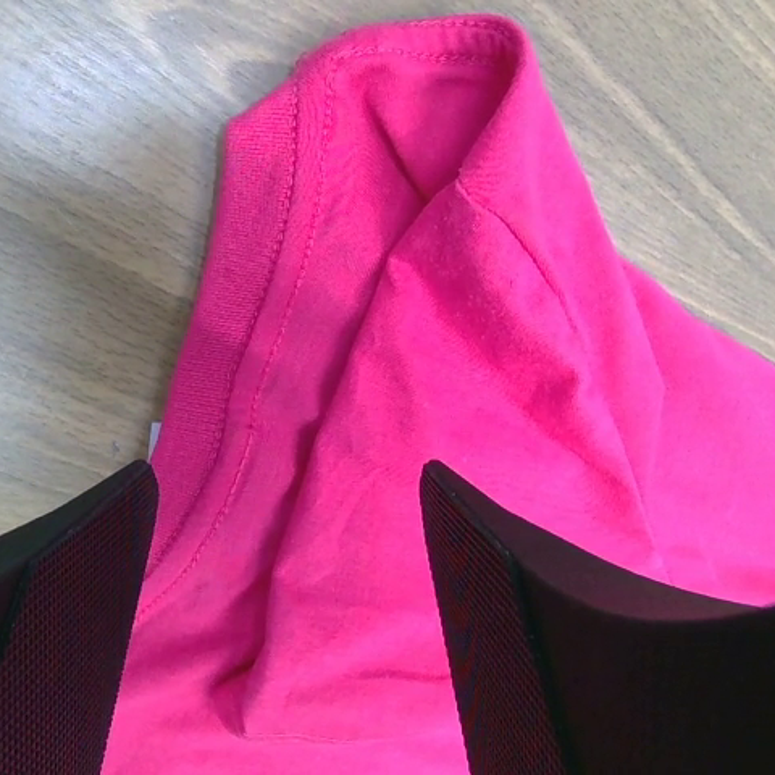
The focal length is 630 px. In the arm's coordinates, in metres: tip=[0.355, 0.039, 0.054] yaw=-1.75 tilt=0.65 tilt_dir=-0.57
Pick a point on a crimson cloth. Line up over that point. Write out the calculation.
Crimson cloth: at (420, 294)
Spot straight below the gripper: (255, 416)
Error right in the picture ~ 0.049 m
Error up in the picture ~ 0.034 m
Picture right, in the arm's axes = (cos(yaw), sin(yaw)) = (cos(-1.75), sin(-1.75)) = (-0.178, -0.984)
Picture up, in the arm's axes = (-sin(yaw), cos(yaw)) = (0.984, -0.178)
Move = error right * picture right + error up * picture up = 0.049 * (-0.178, -0.984) + 0.034 * (0.984, -0.178) = (0.025, -0.054) m
Goal = tip + move = (0.355, 0.039) + (0.025, -0.054) = (0.380, -0.015) m
Distance to move = sqrt(0.025**2 + (-0.054)**2) = 0.060 m
Lined up before moving (within 0.02 m)? 0.060 >= 0.02, so no
